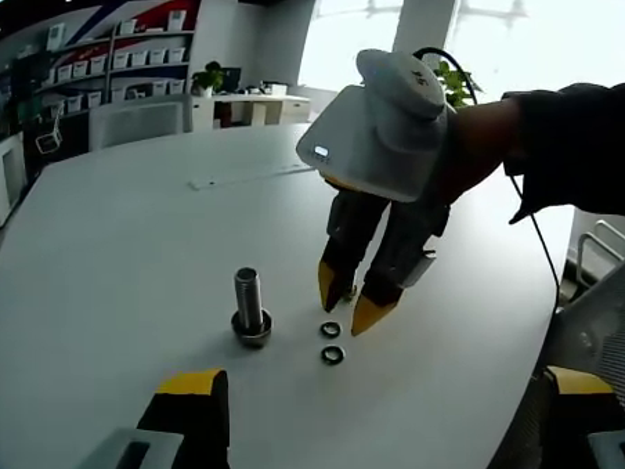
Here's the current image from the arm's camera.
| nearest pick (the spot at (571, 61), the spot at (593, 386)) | the spot at (593, 386) |
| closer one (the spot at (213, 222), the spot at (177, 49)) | the spot at (213, 222) |
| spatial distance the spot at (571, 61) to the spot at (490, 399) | 292.3 centimeters |
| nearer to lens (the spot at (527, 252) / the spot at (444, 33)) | the spot at (527, 252) |
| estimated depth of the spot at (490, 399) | 18.8 centimeters |
